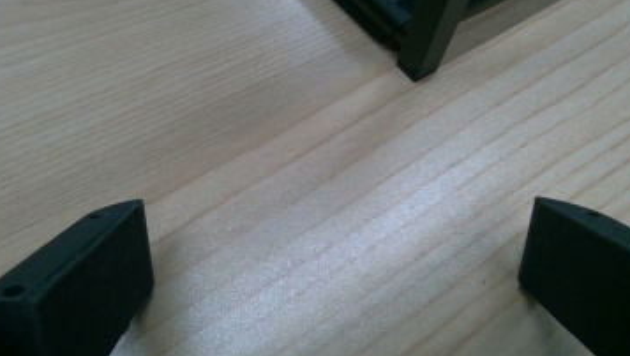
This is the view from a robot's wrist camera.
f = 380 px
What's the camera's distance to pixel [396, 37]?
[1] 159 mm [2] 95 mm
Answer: 1
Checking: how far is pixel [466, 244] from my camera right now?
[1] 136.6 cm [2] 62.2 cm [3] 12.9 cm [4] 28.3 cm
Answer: 3
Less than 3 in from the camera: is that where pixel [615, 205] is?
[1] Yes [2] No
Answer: 2
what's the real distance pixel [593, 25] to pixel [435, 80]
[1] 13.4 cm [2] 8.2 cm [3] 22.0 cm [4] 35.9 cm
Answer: 2
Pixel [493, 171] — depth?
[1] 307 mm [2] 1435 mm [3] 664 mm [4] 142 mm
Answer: 4
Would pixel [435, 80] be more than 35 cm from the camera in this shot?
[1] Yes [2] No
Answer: 2
